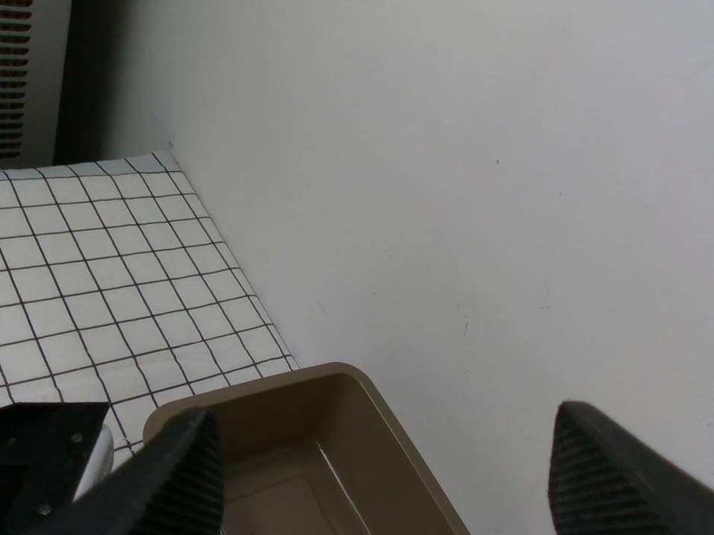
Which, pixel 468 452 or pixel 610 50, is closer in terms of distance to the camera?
pixel 610 50

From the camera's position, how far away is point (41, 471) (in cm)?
36.0

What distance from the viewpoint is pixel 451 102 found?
55.5 centimetres

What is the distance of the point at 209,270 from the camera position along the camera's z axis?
835 millimetres

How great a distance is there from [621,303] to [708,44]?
0.17m

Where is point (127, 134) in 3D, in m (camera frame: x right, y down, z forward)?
(-0.371, -0.216, 1.104)

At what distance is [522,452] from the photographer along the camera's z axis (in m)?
0.54

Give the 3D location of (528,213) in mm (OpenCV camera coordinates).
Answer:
(129, -41, 509)

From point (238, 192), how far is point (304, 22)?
23.8cm

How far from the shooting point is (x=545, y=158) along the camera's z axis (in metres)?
0.49

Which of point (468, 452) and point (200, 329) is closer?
point (468, 452)

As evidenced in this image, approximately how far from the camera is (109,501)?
84 mm

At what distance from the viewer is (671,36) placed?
0.41 meters

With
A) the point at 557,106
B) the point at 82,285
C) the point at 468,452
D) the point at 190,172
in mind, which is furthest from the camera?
the point at 190,172

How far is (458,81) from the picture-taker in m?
0.55

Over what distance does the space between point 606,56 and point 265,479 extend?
1.558 feet

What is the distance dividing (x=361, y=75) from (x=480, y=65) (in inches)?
5.71

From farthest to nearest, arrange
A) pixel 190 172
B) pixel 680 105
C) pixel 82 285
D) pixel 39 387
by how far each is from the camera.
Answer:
pixel 190 172, pixel 82 285, pixel 39 387, pixel 680 105

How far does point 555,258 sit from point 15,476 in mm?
373

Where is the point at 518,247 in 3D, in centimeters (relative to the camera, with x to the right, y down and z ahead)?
(12.5, -1.5, 52.0)

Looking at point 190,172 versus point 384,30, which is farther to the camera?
point 190,172

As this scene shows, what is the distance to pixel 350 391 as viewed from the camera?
67.3 centimetres

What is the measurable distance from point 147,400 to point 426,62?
41.5 cm
